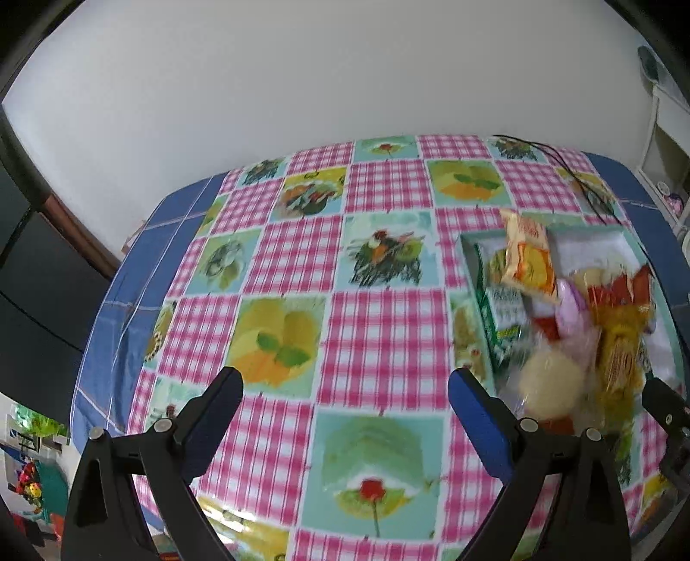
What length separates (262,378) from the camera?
0.852ft

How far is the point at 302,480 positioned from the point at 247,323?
0.616ft

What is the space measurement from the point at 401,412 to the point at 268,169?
485 millimetres

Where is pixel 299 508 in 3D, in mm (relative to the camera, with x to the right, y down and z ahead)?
(-40, 187, 176)

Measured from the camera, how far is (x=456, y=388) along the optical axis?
0.326 feet

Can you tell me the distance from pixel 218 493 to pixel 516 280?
13.65 inches

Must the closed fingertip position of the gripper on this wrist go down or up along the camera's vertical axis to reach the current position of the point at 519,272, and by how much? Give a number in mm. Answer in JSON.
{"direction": "up", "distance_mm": 55}

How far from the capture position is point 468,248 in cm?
25.8

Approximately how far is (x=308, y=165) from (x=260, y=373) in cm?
36.8

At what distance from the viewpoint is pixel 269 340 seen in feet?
0.926

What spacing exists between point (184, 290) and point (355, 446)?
0.336 metres

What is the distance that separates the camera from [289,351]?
27.0cm

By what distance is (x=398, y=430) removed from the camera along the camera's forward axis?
0.205 meters

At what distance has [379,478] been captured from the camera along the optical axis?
182 millimetres

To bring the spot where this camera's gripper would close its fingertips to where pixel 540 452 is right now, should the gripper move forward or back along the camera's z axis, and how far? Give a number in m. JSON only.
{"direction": "back", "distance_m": 0.080}

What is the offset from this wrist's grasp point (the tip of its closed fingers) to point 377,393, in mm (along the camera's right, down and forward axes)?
(31, 52, 96)

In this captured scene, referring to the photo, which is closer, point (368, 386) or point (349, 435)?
point (349, 435)

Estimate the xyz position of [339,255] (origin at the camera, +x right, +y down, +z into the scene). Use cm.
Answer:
(-0.6, -5.0, 32.1)

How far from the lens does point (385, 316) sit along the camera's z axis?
26.5cm

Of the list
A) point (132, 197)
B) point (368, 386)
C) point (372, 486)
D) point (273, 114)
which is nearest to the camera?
point (372, 486)

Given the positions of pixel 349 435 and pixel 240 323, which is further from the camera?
pixel 240 323

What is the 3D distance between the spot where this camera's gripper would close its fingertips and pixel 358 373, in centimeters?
11.8

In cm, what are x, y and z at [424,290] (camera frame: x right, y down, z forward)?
(8.5, -0.7, 26.9)

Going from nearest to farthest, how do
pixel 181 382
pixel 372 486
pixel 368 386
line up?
pixel 372 486
pixel 368 386
pixel 181 382

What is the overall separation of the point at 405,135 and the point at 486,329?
0.408m

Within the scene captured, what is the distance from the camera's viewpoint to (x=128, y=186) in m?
0.602

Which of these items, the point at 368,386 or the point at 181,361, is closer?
the point at 368,386
